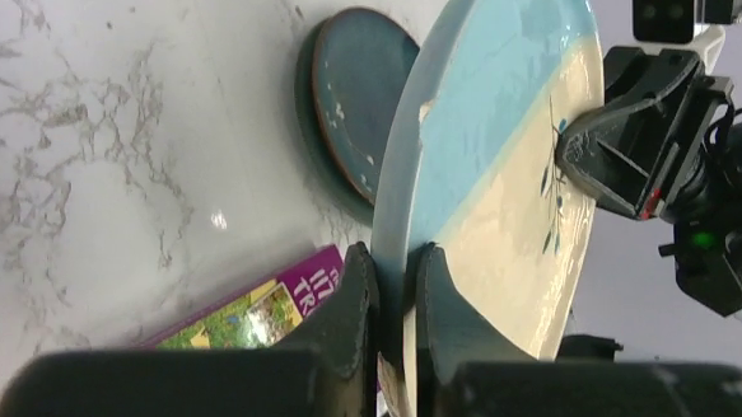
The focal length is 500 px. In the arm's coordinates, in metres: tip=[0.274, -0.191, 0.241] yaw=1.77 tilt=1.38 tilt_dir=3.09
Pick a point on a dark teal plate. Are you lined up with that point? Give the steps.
Dark teal plate: at (367, 54)
Spot straight below the gripper: (90, 322)
Error right in the image: about 0.189 m
Error up in the image: about 0.285 m
Image right, in the arm's axes = (cos(yaw), sin(yaw)) = (cos(1.77), sin(1.77)) = (-0.198, 0.980)
Image up, in the arm's axes = (-sin(yaw), cos(yaw)) = (-0.980, -0.198)
Move = error right * image right + error up * image up = 0.189 * (-0.198, 0.980) + 0.285 * (-0.980, -0.198) = (-0.317, 0.129) m
Goal = tip + move = (0.274, -0.191) + (-0.317, 0.129) = (-0.043, -0.062) m
Distance to move = sqrt((-0.317)^2 + 0.129^2) = 0.342 m
Lined up (within 0.02 m)? 0.342 >= 0.02, so no
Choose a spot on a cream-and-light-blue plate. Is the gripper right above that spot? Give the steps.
Cream-and-light-blue plate: at (508, 69)
Spot straight below the gripper: (90, 322)
Error right in the image: about 0.036 m
Error up in the image: about 0.076 m
Image right, in the arm's axes = (cos(yaw), sin(yaw)) = (cos(1.77), sin(1.77)) = (-0.198, 0.980)
Image up, in the arm's axes = (-sin(yaw), cos(yaw)) = (-0.980, -0.198)
Move = error right * image right + error up * image up = 0.036 * (-0.198, 0.980) + 0.076 * (-0.980, -0.198) = (-0.082, 0.020) m
Goal = tip + move = (0.274, -0.191) + (-0.082, 0.020) = (0.192, -0.171) m
Distance to move = sqrt((-0.082)^2 + 0.020^2) = 0.084 m
Lined up (within 0.02 m)? 0.084 >= 0.02, so no
